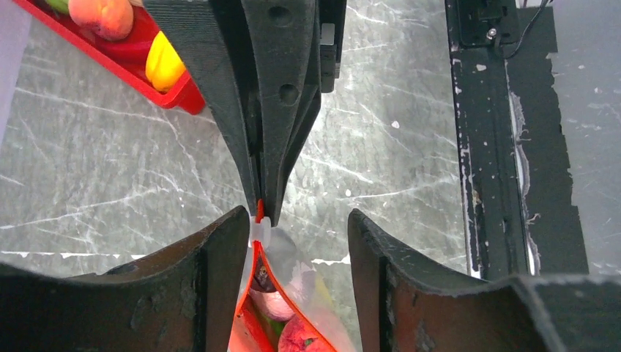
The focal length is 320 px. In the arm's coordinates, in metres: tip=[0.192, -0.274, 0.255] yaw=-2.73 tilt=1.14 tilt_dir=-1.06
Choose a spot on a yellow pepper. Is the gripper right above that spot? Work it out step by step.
Yellow pepper: pixel (165, 69)
Where the gripper would land: (345, 241)
Gap right in the picture ~ -0.230 m
Gap up in the picture ~ 0.219 m
Picture right, in the arm's axes = (cos(yaw), sin(yaw)) = (cos(-2.73), sin(-2.73)) = (-0.916, -0.400)
Picture up, in the arm's axes = (-sin(yaw), cos(yaw)) = (0.400, -0.916)
Move = gap right * picture right + gap up * picture up = -0.230 * (-0.916, -0.400) + 0.219 * (0.400, -0.916) = (0.298, -0.109) m
Goal = tip + move = (0.192, -0.274) + (0.298, -0.109) = (0.490, -0.383) m
Distance to move = sqrt(0.298**2 + (-0.109)**2) = 0.317 m
Lined up (within 0.02 m)? 0.317 >= 0.02, so no
